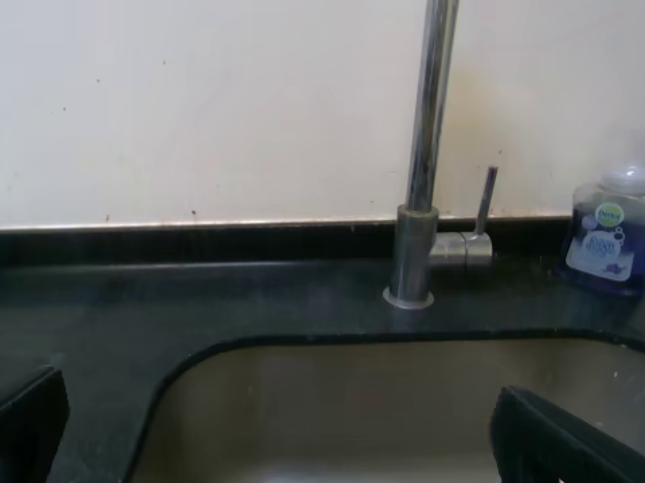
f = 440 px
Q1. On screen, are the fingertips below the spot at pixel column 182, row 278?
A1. yep

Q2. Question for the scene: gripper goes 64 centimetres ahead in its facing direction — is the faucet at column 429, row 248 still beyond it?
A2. nope

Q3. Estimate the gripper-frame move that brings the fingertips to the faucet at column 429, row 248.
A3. right by 13.0 centimetres, then down by 11.4 centimetres, then forward by 28.0 centimetres

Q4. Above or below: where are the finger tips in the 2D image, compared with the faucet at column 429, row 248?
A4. below

